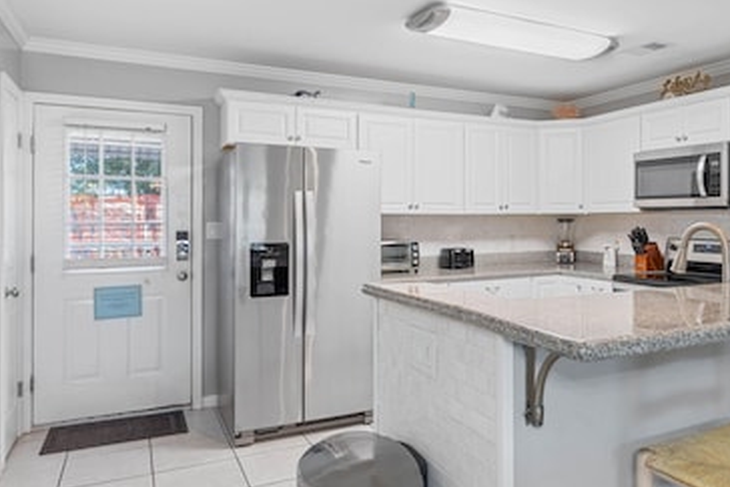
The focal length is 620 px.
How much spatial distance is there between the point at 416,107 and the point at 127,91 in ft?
6.65

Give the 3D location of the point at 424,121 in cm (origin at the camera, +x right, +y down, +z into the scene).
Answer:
(45, -90, 447)

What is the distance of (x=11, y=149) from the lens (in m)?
3.69

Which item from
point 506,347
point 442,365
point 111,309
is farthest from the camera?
point 111,309

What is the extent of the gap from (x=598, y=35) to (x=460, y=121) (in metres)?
1.43

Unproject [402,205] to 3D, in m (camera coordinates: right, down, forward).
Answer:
(0.28, -0.28, 4.43)

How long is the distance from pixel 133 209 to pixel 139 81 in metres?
0.83

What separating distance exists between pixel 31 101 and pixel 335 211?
1921 mm

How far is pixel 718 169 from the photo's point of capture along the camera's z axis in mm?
3516

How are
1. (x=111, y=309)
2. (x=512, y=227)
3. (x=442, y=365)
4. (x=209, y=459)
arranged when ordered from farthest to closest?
(x=512, y=227), (x=111, y=309), (x=209, y=459), (x=442, y=365)

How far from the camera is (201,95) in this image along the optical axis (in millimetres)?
4295

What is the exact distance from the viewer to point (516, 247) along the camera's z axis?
5151 millimetres

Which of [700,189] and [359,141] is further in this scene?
[359,141]

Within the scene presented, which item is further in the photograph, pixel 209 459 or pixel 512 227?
pixel 512 227

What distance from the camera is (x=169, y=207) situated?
14.0 feet

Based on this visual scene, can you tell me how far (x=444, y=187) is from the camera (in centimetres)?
457

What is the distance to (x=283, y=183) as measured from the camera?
376cm

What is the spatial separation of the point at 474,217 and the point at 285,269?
187 cm

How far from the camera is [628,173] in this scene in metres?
4.27

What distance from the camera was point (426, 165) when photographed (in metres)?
4.50

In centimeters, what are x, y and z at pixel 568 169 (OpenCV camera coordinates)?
(166, -60, 479)

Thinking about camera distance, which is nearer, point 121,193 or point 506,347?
point 506,347

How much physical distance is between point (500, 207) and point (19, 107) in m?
3.23
